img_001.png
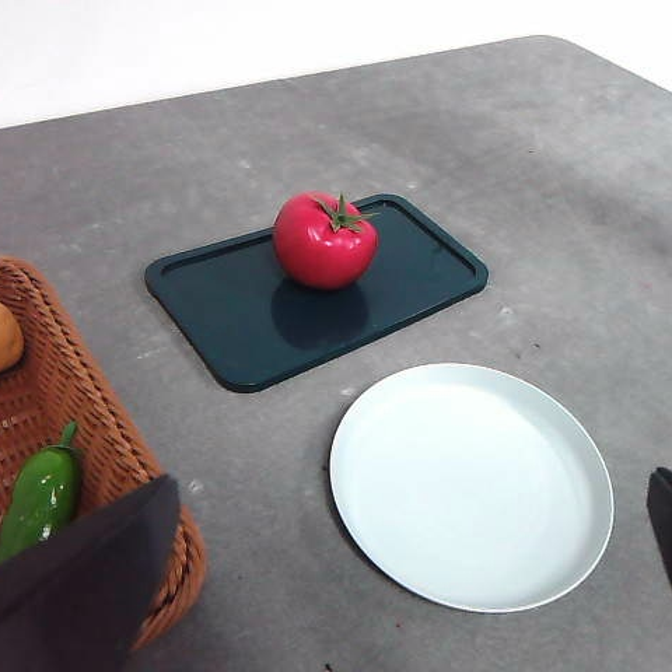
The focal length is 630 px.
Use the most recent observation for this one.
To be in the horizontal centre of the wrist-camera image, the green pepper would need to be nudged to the right.
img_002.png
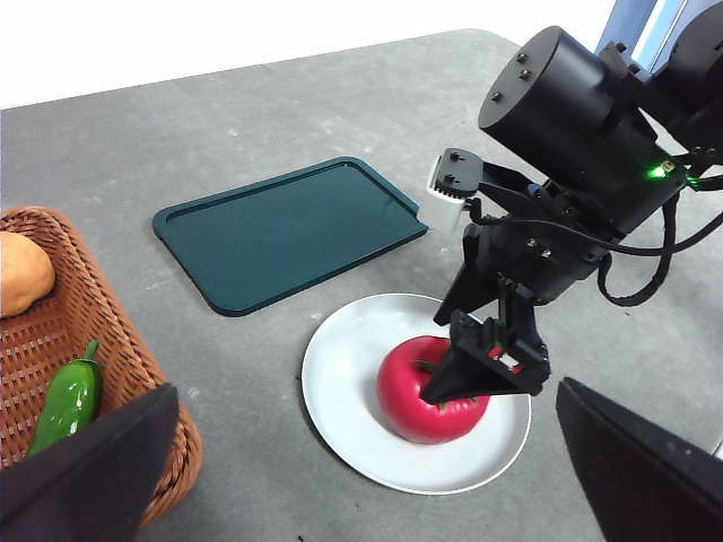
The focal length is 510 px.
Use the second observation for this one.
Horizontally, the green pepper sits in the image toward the left.
